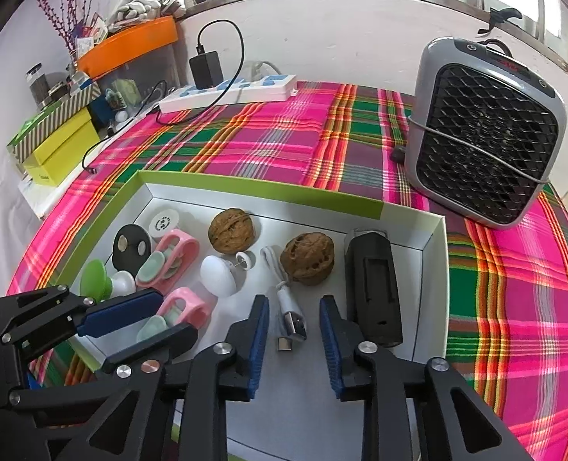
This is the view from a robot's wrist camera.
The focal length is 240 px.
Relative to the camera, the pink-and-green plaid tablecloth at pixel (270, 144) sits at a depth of 24.0 centimetres.
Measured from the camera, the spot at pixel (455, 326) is 10.7 centimetres away.
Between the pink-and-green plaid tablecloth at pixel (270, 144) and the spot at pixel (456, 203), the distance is 18.5 centimetres.
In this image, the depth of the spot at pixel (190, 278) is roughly 14.8 centimetres.
